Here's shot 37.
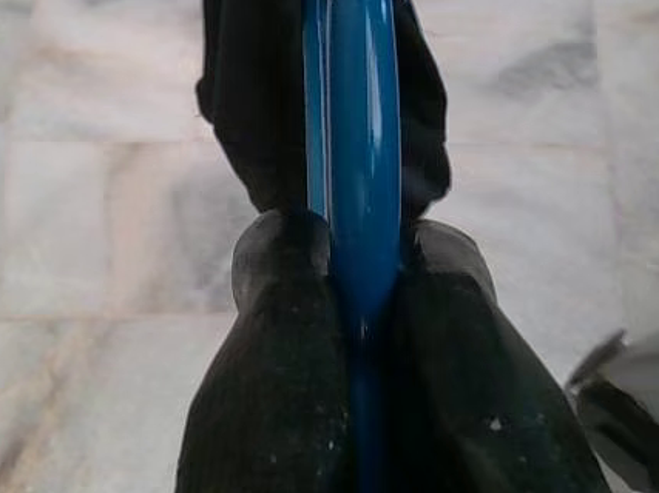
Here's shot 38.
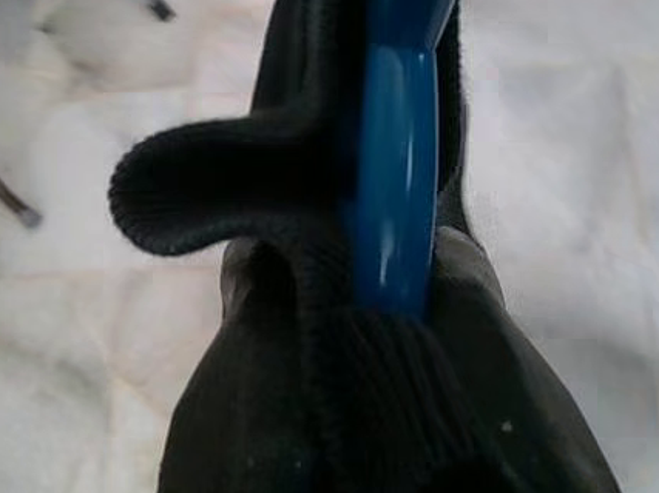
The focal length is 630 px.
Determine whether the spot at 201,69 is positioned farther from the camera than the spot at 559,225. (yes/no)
Yes.
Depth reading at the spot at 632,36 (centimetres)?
81.1 cm.
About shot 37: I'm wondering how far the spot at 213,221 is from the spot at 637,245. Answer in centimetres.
57.0 cm.
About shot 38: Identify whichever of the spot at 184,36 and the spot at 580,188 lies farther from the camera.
The spot at 184,36.
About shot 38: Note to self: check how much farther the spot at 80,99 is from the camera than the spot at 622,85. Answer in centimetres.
15.2 cm.
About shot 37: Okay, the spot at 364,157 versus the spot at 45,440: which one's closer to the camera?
The spot at 364,157.
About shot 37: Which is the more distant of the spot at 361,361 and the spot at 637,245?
The spot at 637,245.
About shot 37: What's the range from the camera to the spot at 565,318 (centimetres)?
81.9 cm.
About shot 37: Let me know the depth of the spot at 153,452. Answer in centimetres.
75.1 cm.
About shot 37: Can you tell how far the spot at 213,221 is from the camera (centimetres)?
83.6 cm.
